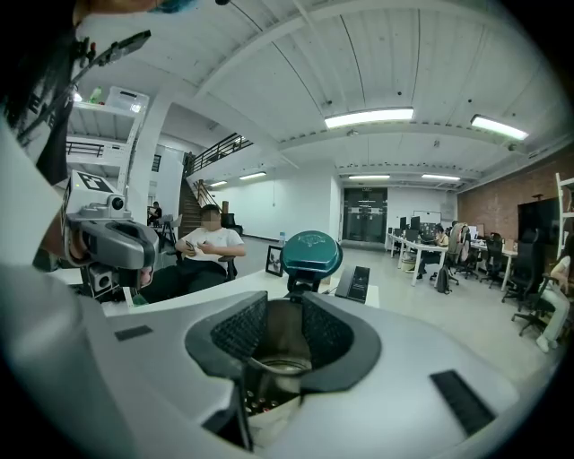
Quick one: how much further out is pixel (355, 246) than pixel (335, 130)? Tell me briefly.

Around 3.16 meters deeper.

how far is pixel (335, 130) from pixel (355, 246) in real life
Tell me briefly.

About 4.65 meters apart.

how far is pixel (330, 209) from pixel (193, 125) in real life
Tell me briefly.

~7.29 meters

Pixel (275, 256) is how far from the camera? Tell me briefly.

Roughly 0.72 meters.

Say the depth of pixel (389, 263). Tell me briefly.

3.29 meters from the camera.

I'd like the distance from the camera to pixel (330, 209). Tell me briefly.

Close to 3.66 meters.

So how far is pixel (323, 199) from pixel (275, 256)? Tell me briefly.

Estimated: 3.33 meters.

More than 2.3 meters between the camera and pixel (323, 199)? Return a boolean.

true

